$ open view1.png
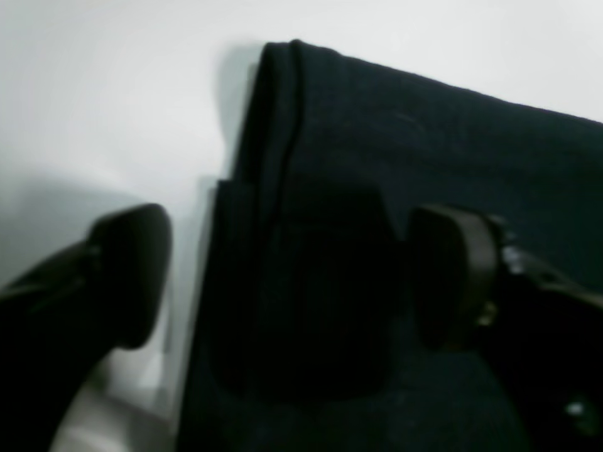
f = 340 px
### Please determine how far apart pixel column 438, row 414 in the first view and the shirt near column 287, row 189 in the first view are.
3.4 in

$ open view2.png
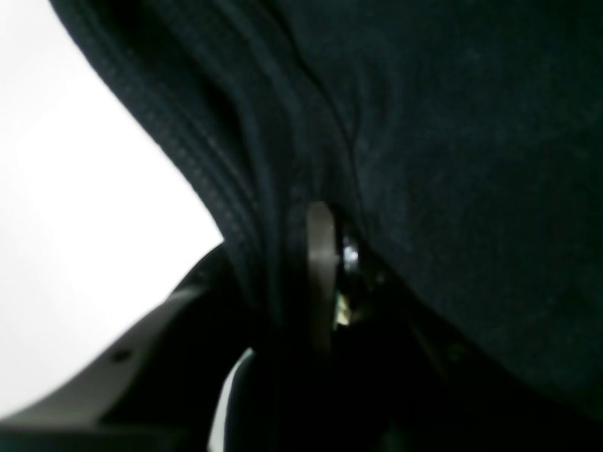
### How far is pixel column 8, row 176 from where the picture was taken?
5.3 in

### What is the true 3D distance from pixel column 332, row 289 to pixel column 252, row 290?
0.8 in

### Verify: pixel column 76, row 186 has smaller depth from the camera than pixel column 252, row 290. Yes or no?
No

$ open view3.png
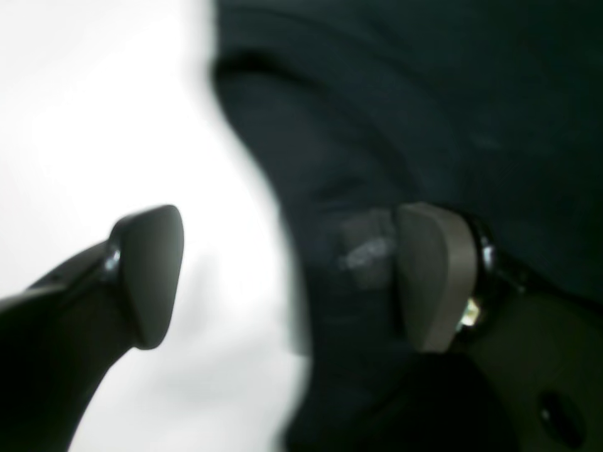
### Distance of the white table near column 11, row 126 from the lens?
8.1 in

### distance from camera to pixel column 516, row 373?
2.7 in

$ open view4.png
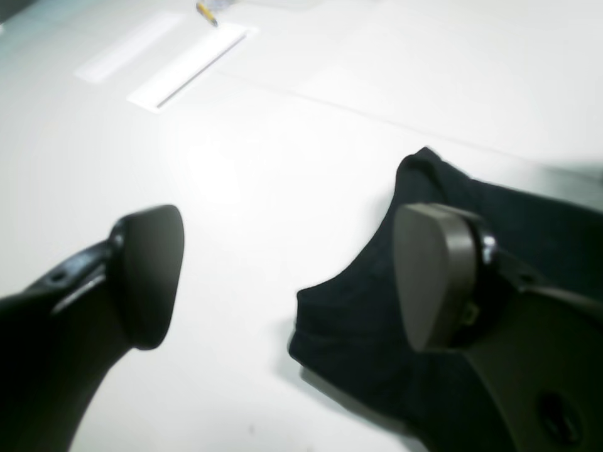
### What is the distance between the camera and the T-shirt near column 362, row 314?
9.7 in

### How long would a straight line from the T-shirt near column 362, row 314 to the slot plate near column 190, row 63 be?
20.1 in

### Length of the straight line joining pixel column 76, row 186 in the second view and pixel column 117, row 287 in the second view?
1.7 in

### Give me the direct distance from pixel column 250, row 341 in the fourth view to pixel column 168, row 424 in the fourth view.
3.3 in

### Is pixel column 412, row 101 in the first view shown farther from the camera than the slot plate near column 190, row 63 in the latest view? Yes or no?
No

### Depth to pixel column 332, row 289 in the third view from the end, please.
3.6 in

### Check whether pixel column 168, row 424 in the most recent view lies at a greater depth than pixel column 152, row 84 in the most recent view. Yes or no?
No

